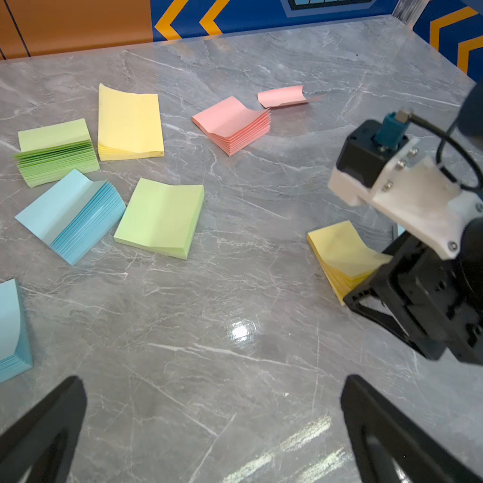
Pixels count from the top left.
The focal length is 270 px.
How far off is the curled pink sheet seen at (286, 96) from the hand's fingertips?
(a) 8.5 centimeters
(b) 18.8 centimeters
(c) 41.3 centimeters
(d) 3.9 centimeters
c
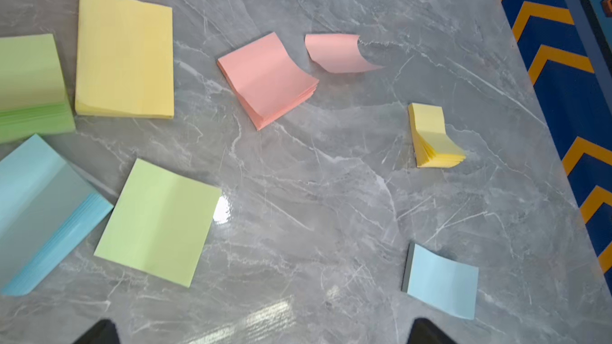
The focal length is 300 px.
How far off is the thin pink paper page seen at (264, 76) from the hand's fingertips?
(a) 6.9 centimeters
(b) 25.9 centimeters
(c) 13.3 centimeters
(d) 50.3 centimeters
b
